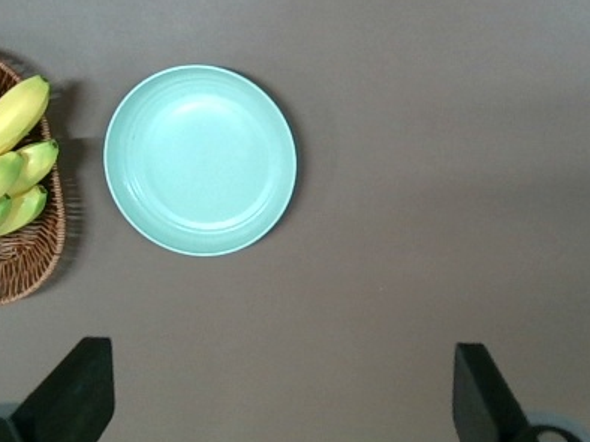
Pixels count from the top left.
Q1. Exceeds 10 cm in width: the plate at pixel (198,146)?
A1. Yes

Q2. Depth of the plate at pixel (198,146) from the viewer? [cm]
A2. Roughly 61.1 cm

